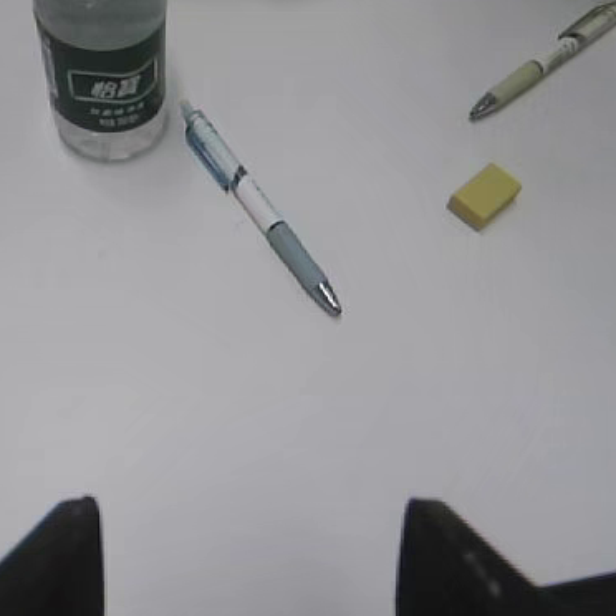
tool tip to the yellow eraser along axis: 32 cm
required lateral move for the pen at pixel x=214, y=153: left
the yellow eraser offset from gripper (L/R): right 13 cm
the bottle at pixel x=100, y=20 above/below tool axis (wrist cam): up 8 cm
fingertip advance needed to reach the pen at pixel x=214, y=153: 33 cm
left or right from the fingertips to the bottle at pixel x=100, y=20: left
